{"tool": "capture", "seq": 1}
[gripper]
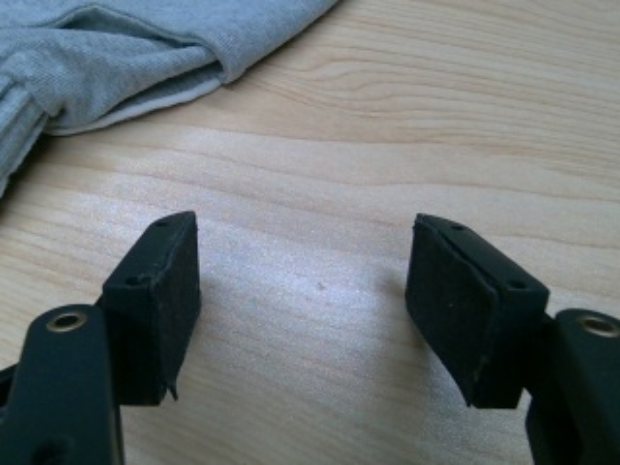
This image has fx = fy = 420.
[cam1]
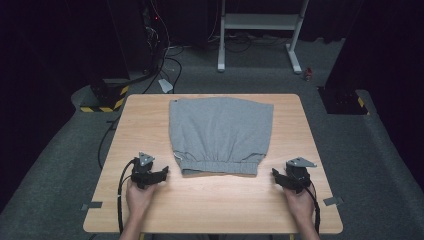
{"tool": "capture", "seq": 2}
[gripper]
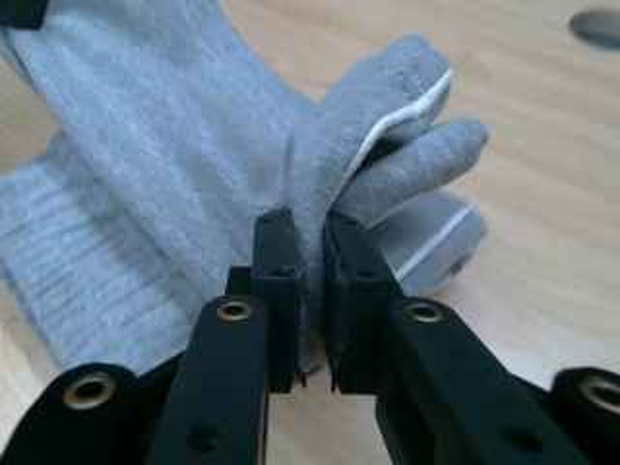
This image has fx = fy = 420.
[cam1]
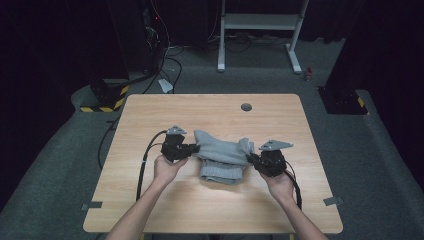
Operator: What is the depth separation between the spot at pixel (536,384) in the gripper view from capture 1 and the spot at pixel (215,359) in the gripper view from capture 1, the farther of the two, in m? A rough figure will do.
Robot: 0.03 m
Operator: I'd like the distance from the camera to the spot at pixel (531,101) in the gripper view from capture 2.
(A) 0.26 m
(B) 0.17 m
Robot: (A)
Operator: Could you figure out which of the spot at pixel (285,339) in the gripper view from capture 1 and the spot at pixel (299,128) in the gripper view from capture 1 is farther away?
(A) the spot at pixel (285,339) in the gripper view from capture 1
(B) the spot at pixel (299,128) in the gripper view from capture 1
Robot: (B)
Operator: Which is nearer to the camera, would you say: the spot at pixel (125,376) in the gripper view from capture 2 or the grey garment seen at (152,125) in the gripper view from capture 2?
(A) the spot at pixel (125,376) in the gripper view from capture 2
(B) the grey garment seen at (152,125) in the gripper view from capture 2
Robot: (A)
